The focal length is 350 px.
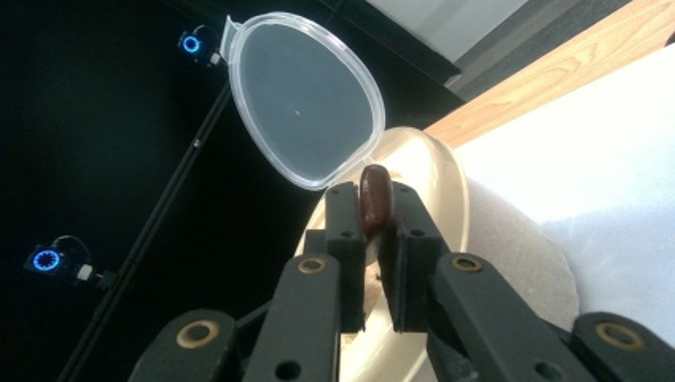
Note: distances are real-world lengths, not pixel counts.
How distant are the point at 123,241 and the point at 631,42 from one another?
4.038 ft

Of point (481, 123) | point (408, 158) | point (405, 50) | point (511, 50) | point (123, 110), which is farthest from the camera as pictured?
point (405, 50)

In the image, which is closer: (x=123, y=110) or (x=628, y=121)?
(x=628, y=121)

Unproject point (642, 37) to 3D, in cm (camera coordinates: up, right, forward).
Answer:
(13.4, 26.8, 30.2)

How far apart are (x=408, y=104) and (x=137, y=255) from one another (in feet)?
3.537

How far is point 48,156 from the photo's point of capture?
40.17 inches

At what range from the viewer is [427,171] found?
188 mm

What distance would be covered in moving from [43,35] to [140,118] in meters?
0.360

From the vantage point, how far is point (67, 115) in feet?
3.489

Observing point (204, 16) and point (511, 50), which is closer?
point (204, 16)

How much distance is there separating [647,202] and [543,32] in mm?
1612

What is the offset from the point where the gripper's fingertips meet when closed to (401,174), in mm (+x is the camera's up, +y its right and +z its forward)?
(16, 30, 94)

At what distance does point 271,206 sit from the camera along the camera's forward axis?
4.280 ft

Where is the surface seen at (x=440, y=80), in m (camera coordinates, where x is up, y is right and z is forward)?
(0.613, 0.575, 1.923)

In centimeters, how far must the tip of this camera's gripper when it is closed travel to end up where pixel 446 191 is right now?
7.8

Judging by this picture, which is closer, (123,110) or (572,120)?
(572,120)

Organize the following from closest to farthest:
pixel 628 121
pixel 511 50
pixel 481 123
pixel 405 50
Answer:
1. pixel 628 121
2. pixel 481 123
3. pixel 511 50
4. pixel 405 50

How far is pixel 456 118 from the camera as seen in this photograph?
523 mm

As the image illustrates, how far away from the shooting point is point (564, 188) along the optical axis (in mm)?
281

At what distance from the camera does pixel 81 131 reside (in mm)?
1075

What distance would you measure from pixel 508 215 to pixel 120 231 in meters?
1.159

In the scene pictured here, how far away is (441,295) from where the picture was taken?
6.9cm

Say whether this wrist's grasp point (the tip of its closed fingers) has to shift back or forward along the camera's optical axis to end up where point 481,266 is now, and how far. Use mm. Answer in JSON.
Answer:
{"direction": "back", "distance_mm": 42}

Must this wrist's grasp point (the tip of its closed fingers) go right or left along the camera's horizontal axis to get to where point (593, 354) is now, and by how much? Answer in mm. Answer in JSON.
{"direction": "right", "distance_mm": 30}

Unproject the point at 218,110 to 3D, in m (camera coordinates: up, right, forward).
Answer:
(0.299, -0.442, 1.295)

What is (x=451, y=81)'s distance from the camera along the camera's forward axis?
197.2cm

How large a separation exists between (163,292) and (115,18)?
0.951m
